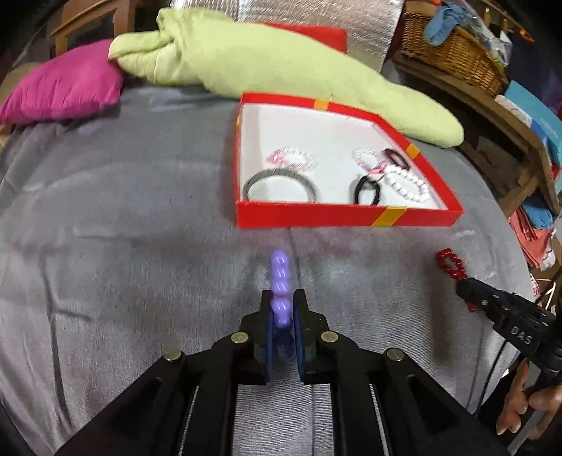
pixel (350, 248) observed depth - 17 cm
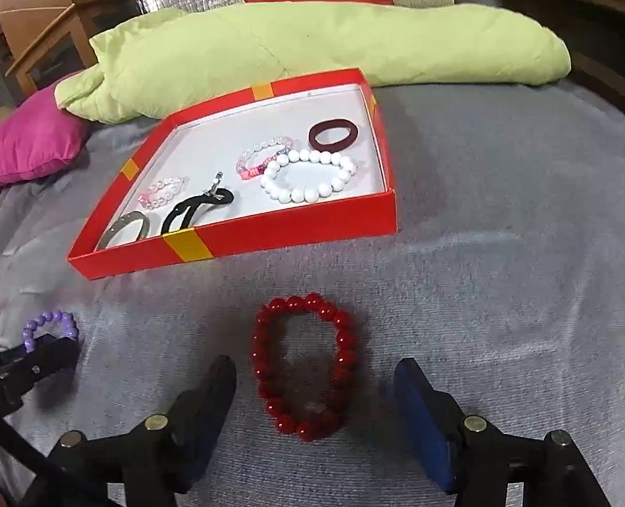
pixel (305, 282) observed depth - 17 cm
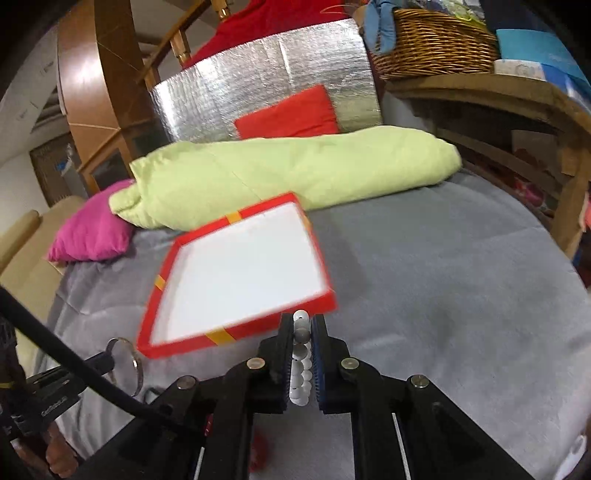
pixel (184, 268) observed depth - 38 cm
